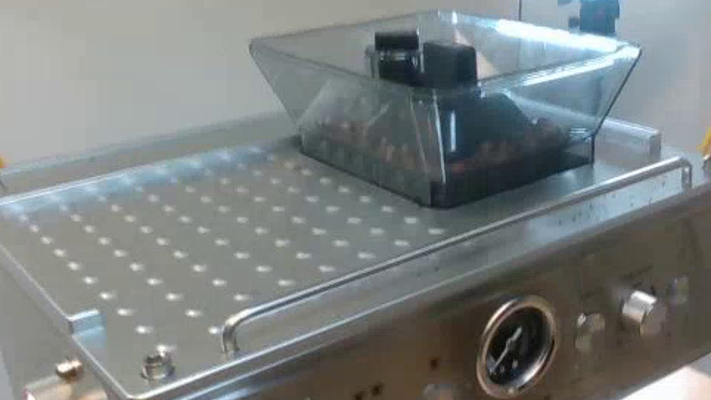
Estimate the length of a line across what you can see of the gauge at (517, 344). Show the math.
Actual size ≈ 4.4 cm
Opposite edges: (507, 398), (527, 296)
Size in the image = √((527 - 507)² + (398 - 296)²) = 104 px
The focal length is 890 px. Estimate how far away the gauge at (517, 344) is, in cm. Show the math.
Distance = focal length · actual size / size in the image = 890 · 4.4 / 104 = 37.7 cm
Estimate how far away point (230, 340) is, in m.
0.285
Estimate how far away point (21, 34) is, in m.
0.766
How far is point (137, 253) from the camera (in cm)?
36.2
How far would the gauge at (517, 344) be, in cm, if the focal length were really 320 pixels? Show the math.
Distance = focal length · actual size / size in the image = 320 · 4.4 / 104 = 13.5 cm
